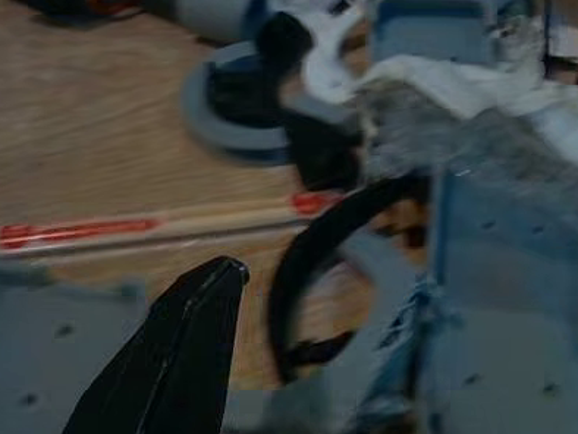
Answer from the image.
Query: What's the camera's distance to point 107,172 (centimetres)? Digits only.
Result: 22.2
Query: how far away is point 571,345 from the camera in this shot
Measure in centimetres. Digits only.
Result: 15.6
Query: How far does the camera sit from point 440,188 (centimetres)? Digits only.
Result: 16.9
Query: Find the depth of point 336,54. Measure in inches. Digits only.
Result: 10.0
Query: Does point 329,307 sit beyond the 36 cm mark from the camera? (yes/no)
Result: no
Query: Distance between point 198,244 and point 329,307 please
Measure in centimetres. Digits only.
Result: 4.9
